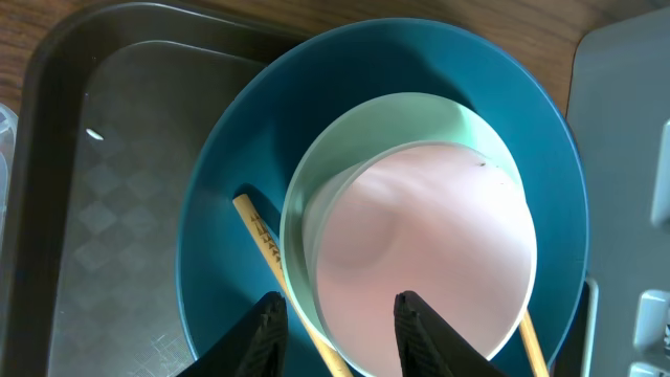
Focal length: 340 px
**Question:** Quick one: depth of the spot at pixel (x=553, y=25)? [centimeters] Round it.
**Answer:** 23 centimeters

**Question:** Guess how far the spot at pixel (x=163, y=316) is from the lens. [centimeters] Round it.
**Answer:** 17 centimeters

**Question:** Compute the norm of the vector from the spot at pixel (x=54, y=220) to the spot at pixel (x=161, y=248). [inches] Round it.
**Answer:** 2 inches

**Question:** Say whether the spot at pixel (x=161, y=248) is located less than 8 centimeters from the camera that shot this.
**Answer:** no

